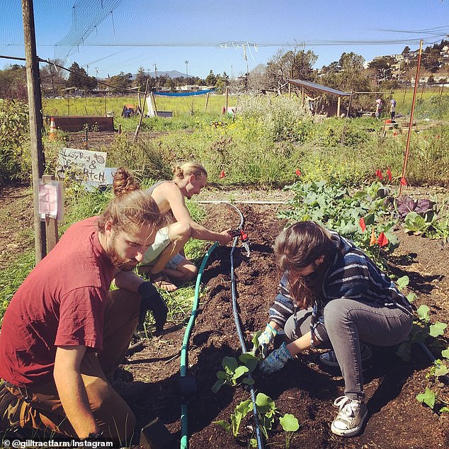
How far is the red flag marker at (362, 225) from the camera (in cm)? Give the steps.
Opposite edges: (360, 217), (364, 232)
Physical span across the view ≈ 10.7 cm
Span in pixels = sqrt((364 - 360)^2 + (232 - 217)^2) = 16 px
Focal length ≈ 440 px
Depth = focal length * physical span / span in pixels = 440 * 10.7 / 16 = 294.2 cm
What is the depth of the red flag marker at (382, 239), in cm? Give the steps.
Opposite edges: (382, 232), (382, 247)
Physical span across the view ≈ 10.3 cm
Span in pixels = 247 - 232 = 15 px
Depth = focal length * physical span / span in pixels = 440 * 10.3 / 15 = 302.1 cm
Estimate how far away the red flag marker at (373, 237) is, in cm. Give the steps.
Opposite edges: (373, 228), (372, 245)
Physical span across the view ≈ 12.3 cm
Span in pixels = sqrt((373 - 372)^2 + (245 - 228)^2) = 17 px
Depth = focal length * physical span / span in pixels = 440 * 12.3 / 17 = 318.4 cm
